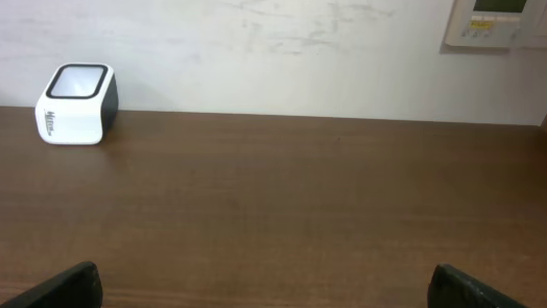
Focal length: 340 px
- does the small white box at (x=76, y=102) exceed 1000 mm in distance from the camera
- No.
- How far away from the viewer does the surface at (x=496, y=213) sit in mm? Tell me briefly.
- Measured from the camera, the surface at (x=496, y=213) is 410 mm away.
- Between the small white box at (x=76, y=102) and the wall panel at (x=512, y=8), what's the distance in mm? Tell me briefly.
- From the small white box at (x=76, y=102) to the wall panel at (x=512, y=8) it is 687 mm.
